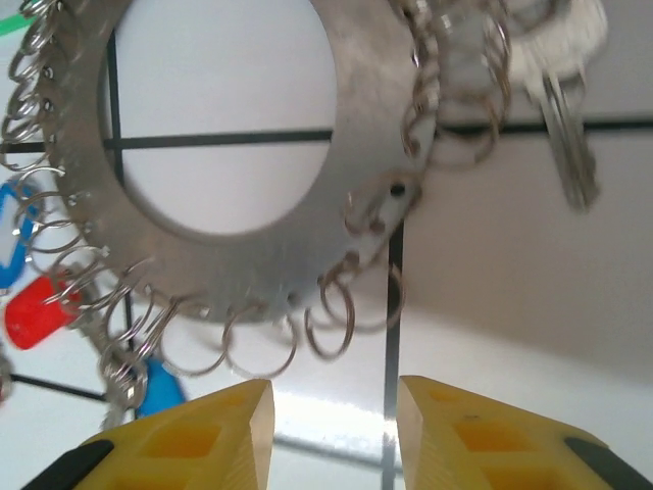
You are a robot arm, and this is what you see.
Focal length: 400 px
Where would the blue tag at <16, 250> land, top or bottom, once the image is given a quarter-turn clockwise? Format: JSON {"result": "top"}
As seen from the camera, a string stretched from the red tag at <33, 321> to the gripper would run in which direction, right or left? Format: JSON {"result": "right"}
